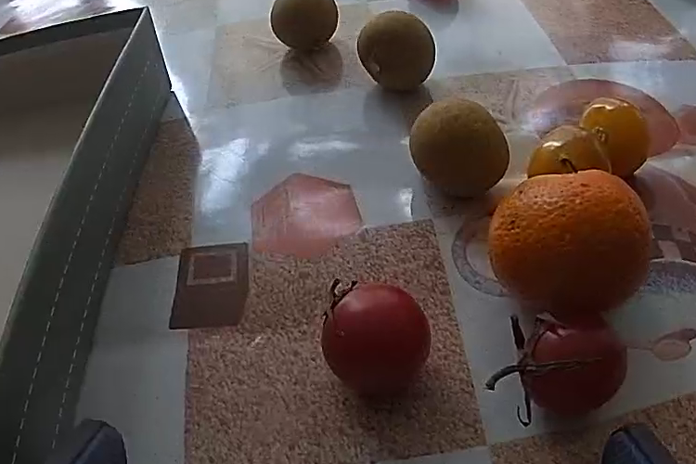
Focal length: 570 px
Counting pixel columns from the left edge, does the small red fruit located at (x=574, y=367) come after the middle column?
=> yes
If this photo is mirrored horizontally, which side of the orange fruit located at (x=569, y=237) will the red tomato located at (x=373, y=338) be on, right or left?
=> right
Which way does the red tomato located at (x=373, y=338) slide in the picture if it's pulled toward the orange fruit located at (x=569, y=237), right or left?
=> right
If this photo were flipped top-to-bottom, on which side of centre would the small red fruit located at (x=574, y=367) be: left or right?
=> right
